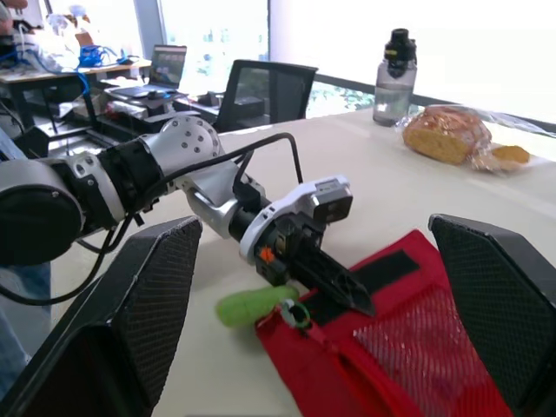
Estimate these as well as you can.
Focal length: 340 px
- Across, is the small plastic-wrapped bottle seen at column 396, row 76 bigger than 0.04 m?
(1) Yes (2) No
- (1) Yes
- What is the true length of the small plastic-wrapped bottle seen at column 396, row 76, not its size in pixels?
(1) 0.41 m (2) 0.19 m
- (2) 0.19 m
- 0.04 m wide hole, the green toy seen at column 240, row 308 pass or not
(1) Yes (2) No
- (1) Yes
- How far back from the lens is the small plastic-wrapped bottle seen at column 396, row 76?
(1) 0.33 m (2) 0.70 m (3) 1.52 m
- (2) 0.70 m
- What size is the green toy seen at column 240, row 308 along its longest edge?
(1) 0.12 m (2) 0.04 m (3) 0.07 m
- (3) 0.07 m
